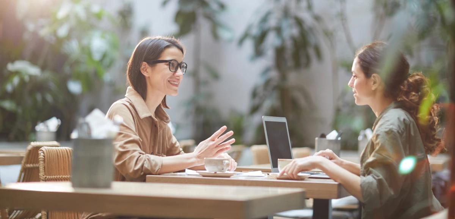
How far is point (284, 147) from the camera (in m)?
3.543
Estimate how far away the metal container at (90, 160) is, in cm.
273.9
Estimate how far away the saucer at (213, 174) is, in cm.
320.9
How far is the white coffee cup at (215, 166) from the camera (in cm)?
321.8
